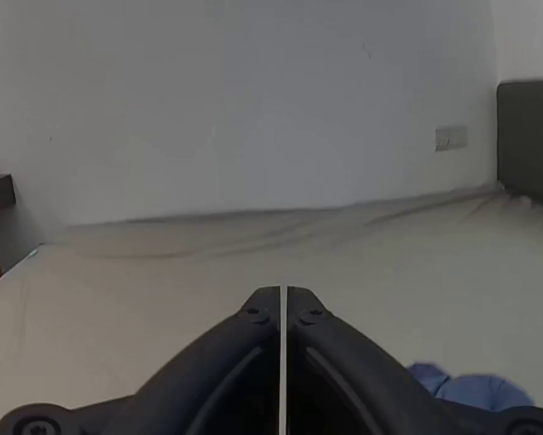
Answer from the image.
The distance between the lens and pixel (317, 167) is 1.43 m.
Pixel (118, 46) has a depth from the camera of 1.21 m.
Seen from the camera, pixel (233, 103) lies at a depth of 1.32 m.
Looking through the camera, pixel (488, 5) is about 1.24 m away.
